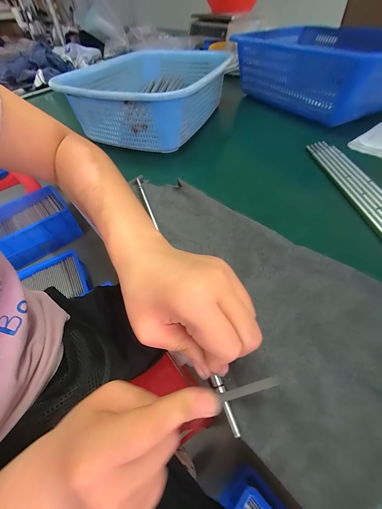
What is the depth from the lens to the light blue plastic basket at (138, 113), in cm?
39.7
